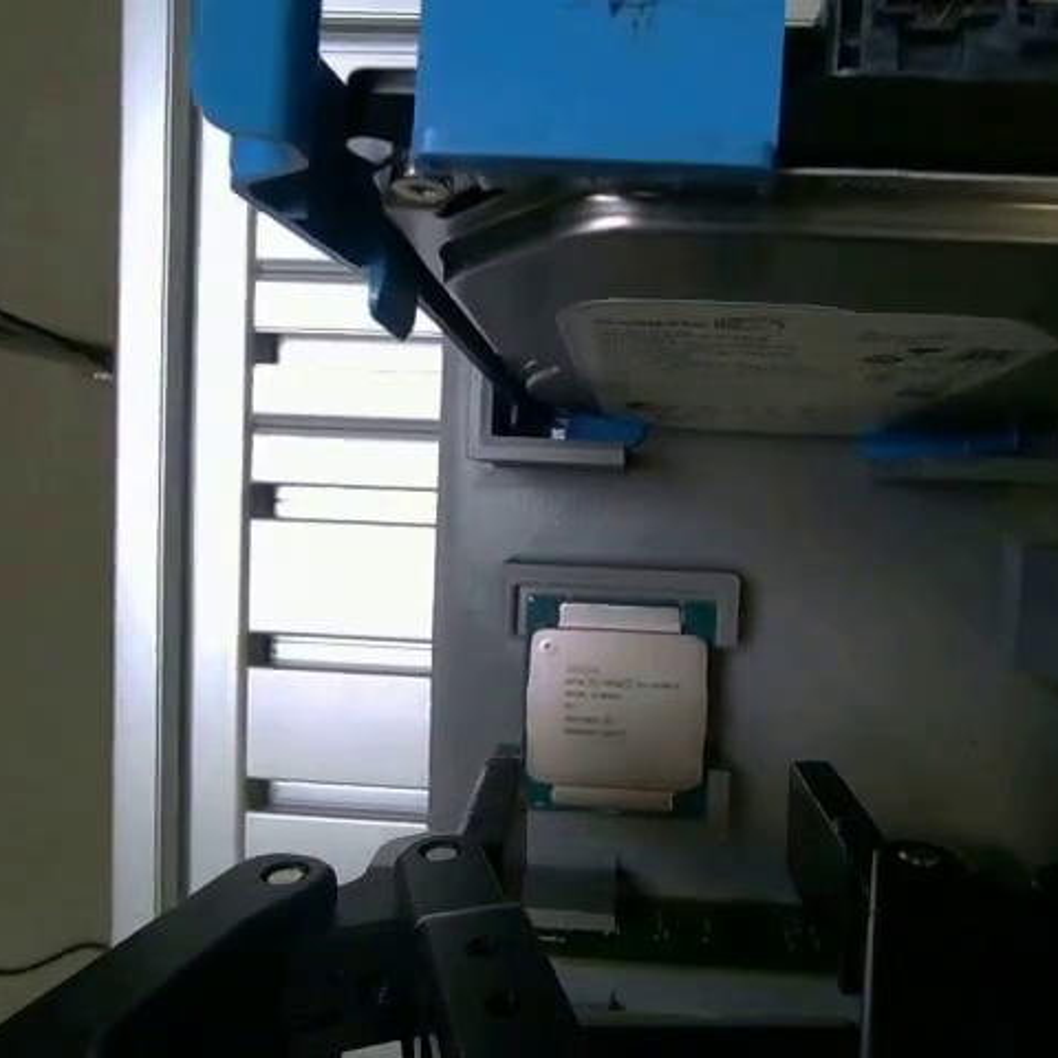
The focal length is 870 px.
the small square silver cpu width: 4.1 cm
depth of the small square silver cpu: 19.8 cm
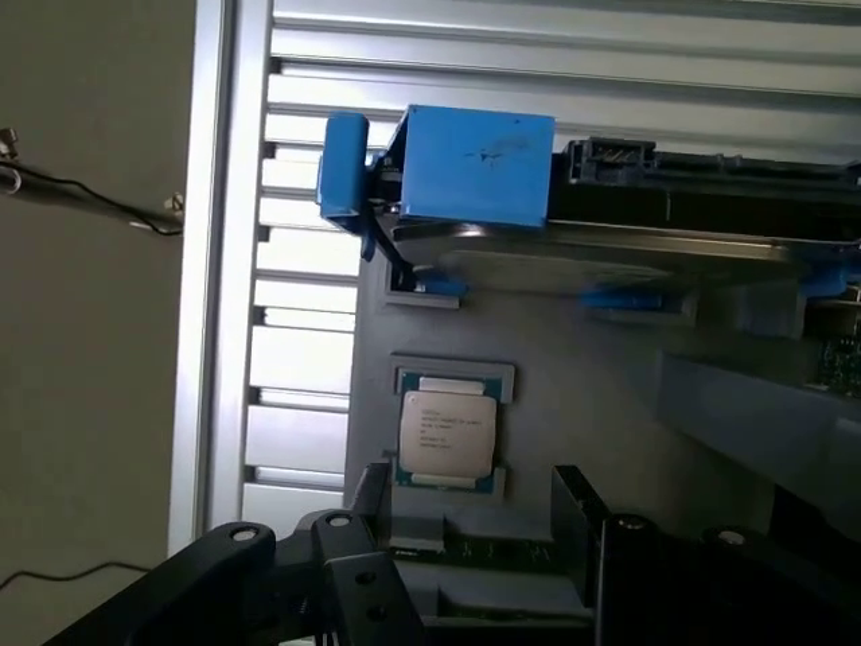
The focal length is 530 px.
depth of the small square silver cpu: 22.9 cm
